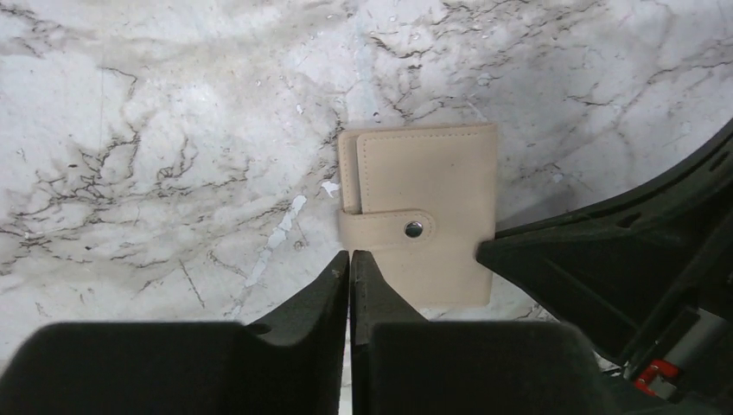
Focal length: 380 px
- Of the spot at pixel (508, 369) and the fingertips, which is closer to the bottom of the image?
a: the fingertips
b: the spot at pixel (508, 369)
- b
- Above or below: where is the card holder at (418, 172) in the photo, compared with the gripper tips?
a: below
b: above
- b
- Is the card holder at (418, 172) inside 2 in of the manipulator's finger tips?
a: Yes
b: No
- b
